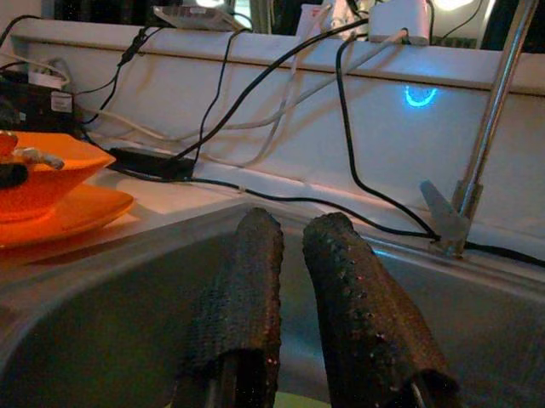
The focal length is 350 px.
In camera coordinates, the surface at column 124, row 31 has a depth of 609mm.
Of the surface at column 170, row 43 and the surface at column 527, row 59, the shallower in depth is the surface at column 527, row 59.
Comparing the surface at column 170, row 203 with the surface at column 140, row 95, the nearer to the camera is the surface at column 170, row 203.
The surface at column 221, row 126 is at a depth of 493mm.
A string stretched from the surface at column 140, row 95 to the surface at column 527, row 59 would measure 577mm.
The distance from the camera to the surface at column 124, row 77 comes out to 634mm.
